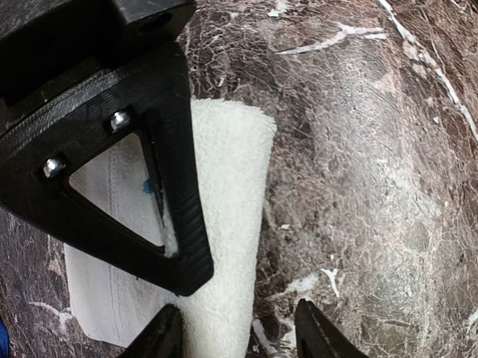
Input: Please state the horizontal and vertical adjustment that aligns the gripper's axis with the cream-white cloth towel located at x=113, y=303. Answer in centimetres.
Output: 7.5 centimetres to the left, 3.5 centimetres down
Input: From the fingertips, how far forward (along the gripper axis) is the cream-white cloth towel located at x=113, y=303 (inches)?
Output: 1.1 inches
